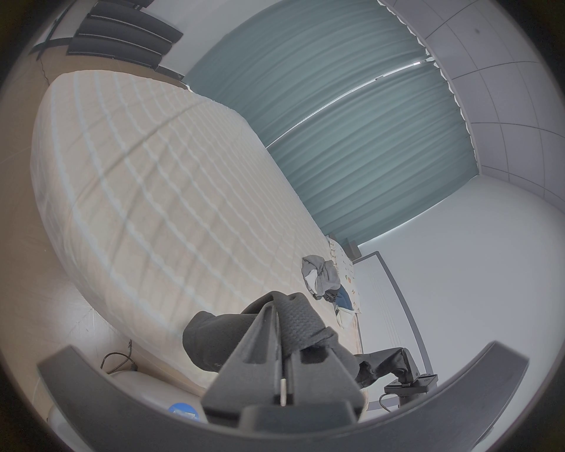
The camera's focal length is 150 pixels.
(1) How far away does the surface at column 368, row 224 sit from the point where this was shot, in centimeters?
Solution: Around 179.6 cm
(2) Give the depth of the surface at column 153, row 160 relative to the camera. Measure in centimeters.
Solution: Around 28.8 cm
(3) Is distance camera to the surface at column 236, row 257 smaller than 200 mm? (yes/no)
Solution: No
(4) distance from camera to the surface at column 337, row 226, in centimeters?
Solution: Around 189.1 cm
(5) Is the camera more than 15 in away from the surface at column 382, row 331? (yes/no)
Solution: Yes
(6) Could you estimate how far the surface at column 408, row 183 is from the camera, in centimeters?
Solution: Around 146.4 cm
